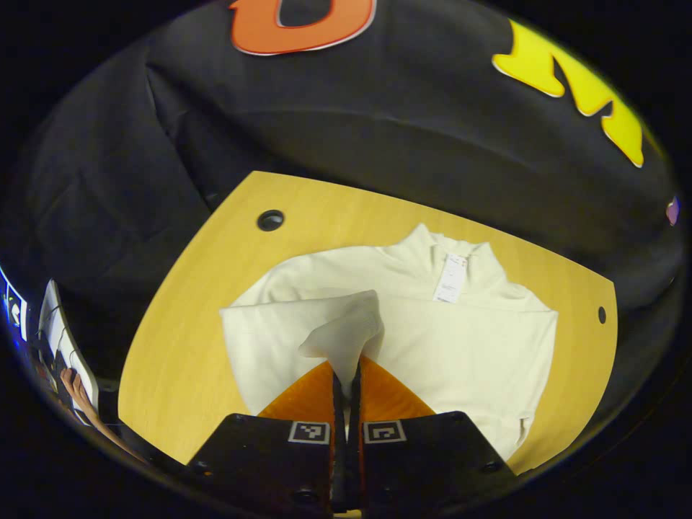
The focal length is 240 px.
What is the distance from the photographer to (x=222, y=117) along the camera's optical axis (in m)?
0.36

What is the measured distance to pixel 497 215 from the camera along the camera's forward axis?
35.8 centimetres

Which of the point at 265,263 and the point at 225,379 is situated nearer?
the point at 225,379

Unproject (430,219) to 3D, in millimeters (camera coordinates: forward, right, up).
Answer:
(413, 161, 87)

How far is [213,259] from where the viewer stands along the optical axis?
36.9cm

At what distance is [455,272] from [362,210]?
21.3 cm

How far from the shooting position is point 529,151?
224 millimetres

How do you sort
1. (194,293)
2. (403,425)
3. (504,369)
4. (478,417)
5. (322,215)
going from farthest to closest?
(322,215), (194,293), (504,369), (478,417), (403,425)

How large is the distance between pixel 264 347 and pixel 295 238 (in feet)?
0.70

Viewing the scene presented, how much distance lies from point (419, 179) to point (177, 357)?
0.53 m

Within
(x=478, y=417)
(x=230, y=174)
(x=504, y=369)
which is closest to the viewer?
(x=478, y=417)

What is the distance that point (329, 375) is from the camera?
11.3 cm

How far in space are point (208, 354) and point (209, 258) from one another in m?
0.19

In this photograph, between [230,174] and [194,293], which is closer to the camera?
[194,293]

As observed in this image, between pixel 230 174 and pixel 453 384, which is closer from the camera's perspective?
pixel 453 384

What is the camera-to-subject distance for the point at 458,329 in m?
0.29

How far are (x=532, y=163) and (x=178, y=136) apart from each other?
2.592 ft

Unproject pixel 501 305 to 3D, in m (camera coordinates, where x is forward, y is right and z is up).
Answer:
(0.312, 0.256, -0.084)

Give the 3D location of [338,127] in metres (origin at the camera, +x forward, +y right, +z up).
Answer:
(0.331, -0.014, 0.254)

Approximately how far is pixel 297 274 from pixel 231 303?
11.7 cm

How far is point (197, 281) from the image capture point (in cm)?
34.1

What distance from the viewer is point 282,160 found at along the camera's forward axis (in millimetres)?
446

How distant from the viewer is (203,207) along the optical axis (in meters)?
0.65
